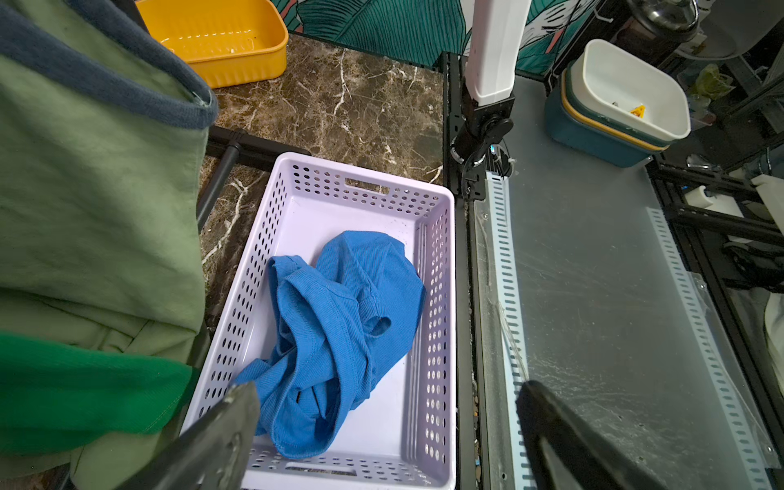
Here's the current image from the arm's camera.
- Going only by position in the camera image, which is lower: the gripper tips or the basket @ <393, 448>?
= the basket @ <393, 448>
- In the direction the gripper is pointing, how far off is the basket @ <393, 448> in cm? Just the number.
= 12.7
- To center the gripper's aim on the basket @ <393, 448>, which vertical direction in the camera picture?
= down
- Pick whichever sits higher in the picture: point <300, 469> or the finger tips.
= the finger tips
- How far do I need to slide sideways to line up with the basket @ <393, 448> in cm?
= right: 1.0
